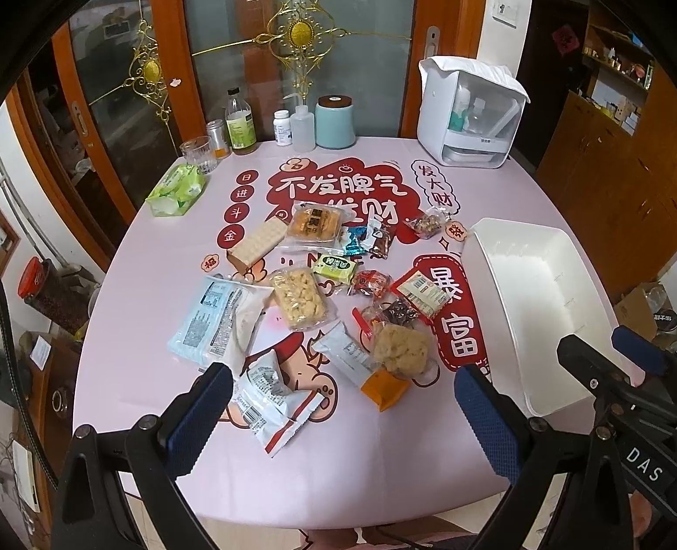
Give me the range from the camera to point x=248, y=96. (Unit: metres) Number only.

0.629

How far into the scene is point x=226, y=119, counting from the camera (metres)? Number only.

0.591

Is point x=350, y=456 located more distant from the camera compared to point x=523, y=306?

Nope.

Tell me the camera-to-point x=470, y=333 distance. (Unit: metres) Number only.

0.373

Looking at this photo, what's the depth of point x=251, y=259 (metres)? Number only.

0.440

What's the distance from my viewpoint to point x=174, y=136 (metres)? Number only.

0.697

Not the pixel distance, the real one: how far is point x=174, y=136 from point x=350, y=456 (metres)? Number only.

0.988

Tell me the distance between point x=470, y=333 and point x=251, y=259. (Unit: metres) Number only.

0.376

